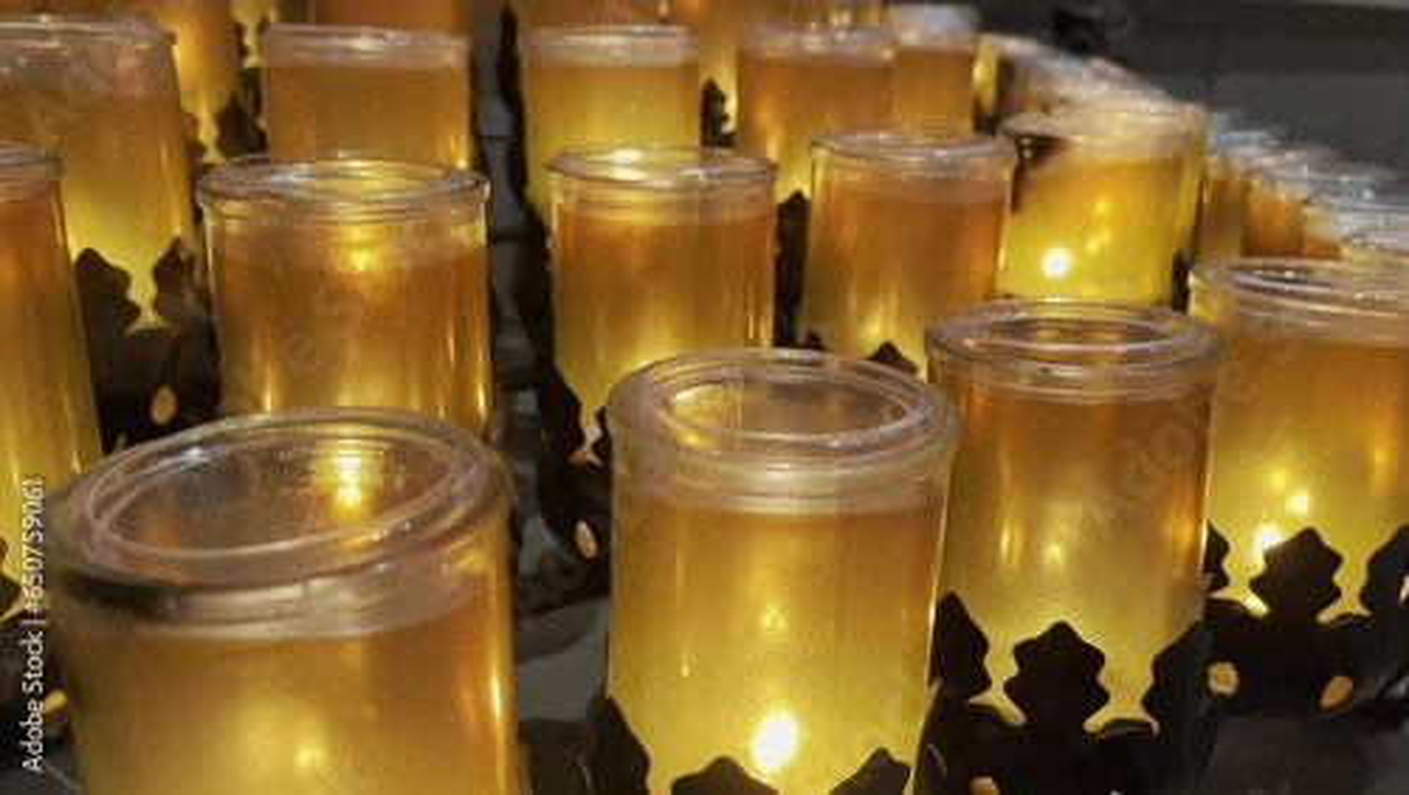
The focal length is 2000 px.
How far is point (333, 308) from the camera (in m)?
0.376
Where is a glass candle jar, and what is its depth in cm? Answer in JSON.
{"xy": [1075, 477], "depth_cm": 36.2}
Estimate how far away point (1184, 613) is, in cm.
37.4
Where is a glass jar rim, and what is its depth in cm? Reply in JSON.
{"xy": [297, 551], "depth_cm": 28.5}
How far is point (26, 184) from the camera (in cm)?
36.1
